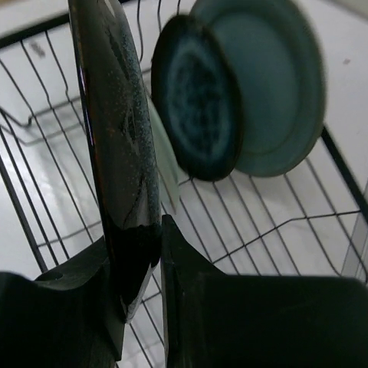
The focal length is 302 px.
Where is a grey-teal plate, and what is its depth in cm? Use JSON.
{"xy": [277, 84], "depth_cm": 30.3}
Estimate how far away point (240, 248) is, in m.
0.42
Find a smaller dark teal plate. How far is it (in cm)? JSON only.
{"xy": [196, 96], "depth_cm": 36.7}
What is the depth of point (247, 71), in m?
0.33
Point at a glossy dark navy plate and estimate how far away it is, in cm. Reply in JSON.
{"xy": [118, 129], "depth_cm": 9.2}
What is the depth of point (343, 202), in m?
0.46
